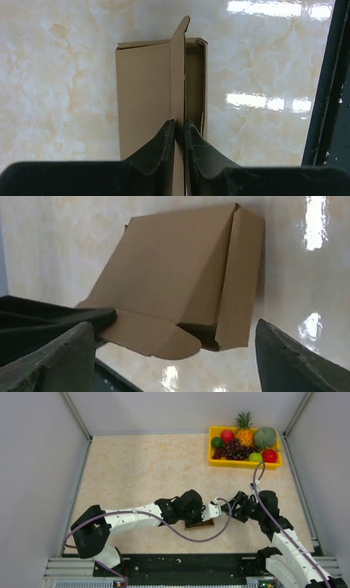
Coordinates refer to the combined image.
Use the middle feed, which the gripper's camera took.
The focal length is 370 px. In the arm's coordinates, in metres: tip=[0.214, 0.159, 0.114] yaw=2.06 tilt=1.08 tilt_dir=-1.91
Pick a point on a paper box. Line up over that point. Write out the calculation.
Paper box: pixel (185, 272)
Going straight down, the gripper lands at: (317, 296)
Gap right in the picture: about -0.058 m
Gap up in the picture: about 0.012 m
Picture right, in the arm's axes = (cos(yaw), sin(yaw)) = (cos(2.06), sin(2.06)) = (-0.470, 0.883)
Picture up, in the arm's axes = (-sin(yaw), cos(yaw)) = (-0.883, -0.470)
Move = gap right * picture right + gap up * picture up = -0.058 * (-0.470, 0.883) + 0.012 * (-0.883, -0.470) = (0.017, -0.057) m
Goal = tip + move = (0.214, 0.159) + (0.017, -0.057) = (0.231, 0.102) m
Distance to move = sqrt(0.017^2 + (-0.057)^2) = 0.059 m
Lined up before moving (within 0.02 m)? 0.059 >= 0.02, so no
